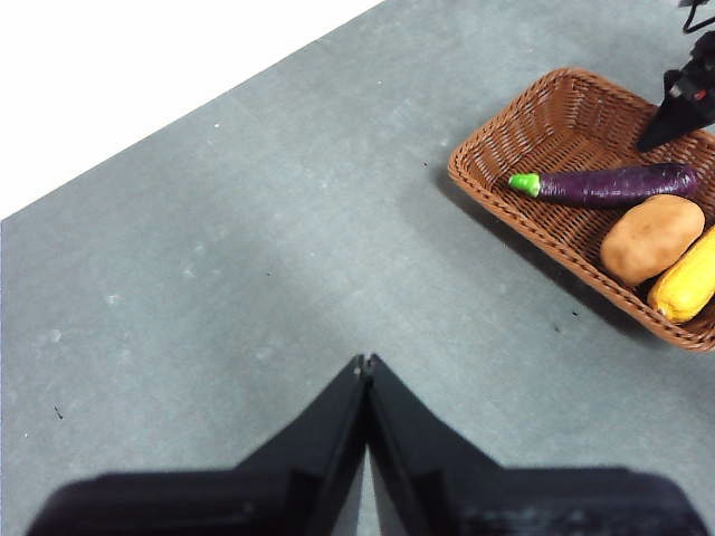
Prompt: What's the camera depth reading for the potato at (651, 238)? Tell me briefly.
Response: About 469 mm.

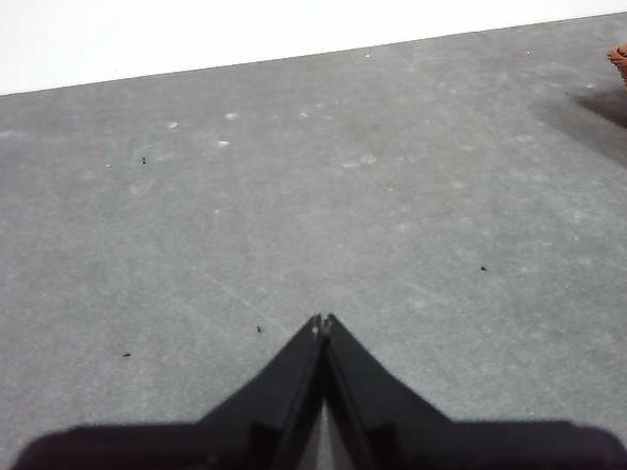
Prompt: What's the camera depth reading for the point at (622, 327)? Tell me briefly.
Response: About 260 mm.

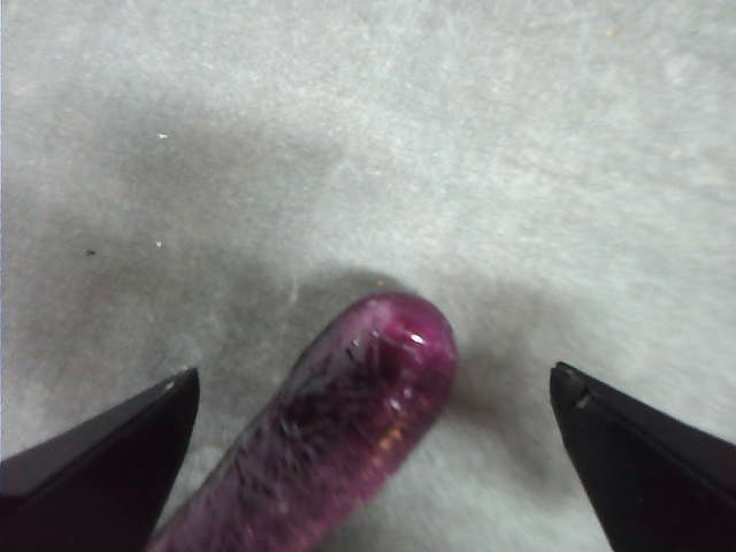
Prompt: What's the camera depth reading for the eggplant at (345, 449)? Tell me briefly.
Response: About 147 mm.

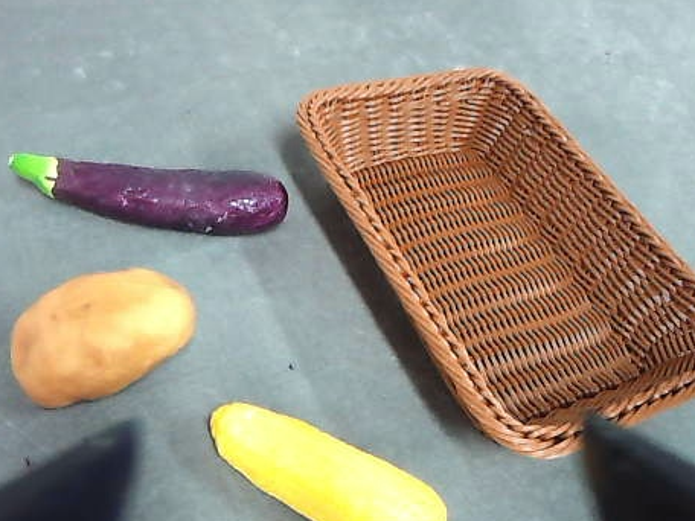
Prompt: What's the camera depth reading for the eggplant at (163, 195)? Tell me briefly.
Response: About 447 mm.

